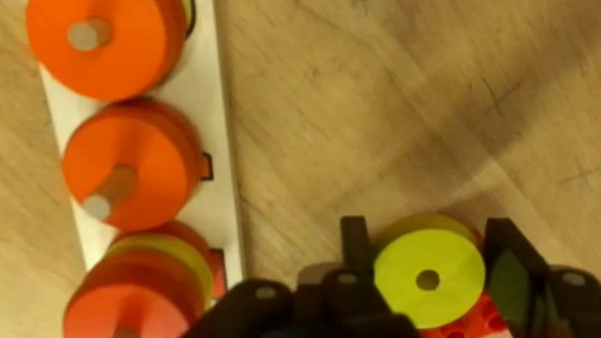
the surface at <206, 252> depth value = 0.185 m
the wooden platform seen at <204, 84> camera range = 0.171 m
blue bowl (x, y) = not in frame
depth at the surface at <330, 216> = 0.198 m
